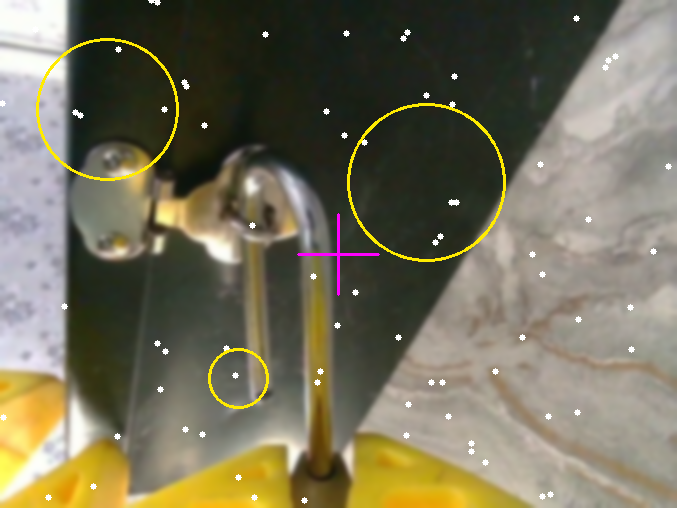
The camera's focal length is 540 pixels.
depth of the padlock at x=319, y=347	79 mm.
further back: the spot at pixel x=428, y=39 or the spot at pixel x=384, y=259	The spot at pixel x=384, y=259.
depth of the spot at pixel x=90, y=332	100 mm.
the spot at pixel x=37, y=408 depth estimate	127 mm.
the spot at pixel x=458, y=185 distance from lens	108 mm.
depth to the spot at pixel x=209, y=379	120 mm.
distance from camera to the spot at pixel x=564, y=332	101 mm.
